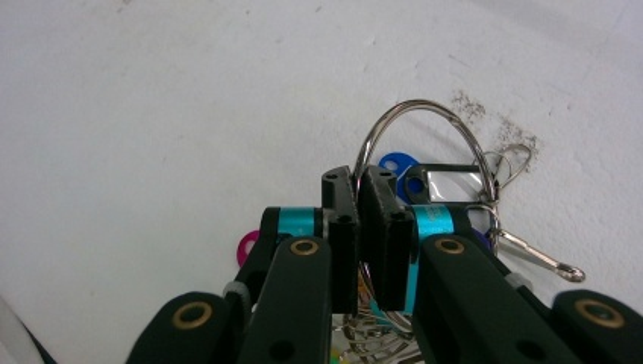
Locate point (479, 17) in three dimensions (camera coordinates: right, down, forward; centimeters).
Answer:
(9.4, -9.8, 19.3)

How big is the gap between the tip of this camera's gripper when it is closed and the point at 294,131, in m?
0.075

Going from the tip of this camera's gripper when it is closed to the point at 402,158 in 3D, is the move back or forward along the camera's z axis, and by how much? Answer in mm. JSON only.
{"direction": "forward", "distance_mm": 51}

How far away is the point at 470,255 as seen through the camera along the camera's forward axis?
68 mm

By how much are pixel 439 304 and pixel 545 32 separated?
19.6cm

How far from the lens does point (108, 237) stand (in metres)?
0.162

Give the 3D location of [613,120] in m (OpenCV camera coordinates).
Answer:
(0.148, -0.032, 0.165)

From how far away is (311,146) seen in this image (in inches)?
6.74

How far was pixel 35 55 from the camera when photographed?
8.07 inches

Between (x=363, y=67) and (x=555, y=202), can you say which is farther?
(x=363, y=67)

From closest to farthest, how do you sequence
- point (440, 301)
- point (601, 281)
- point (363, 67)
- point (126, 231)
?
point (440, 301), point (601, 281), point (126, 231), point (363, 67)

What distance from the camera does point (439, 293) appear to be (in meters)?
0.063

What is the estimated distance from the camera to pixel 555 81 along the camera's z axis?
0.575ft

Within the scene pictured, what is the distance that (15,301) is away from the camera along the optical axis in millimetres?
155

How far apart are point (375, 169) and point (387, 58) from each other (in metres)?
0.099

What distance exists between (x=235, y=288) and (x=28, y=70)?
0.751 ft

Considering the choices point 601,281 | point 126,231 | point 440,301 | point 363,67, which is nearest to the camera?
point 440,301

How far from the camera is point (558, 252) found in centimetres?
14.5

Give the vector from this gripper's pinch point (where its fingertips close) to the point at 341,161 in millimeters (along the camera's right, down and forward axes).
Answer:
(2, -19, 55)

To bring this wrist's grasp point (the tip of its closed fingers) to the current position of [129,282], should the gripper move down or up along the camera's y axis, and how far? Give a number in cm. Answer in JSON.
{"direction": "down", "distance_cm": 3.9}

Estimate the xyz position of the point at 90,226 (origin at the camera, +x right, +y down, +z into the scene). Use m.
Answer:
(-0.116, 0.022, 0.165)

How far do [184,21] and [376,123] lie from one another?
0.457 feet

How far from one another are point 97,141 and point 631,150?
0.276 m

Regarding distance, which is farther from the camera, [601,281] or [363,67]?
[363,67]

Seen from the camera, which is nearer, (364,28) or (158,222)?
(158,222)

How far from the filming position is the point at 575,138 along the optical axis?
16.3 centimetres

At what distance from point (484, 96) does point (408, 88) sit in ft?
0.131
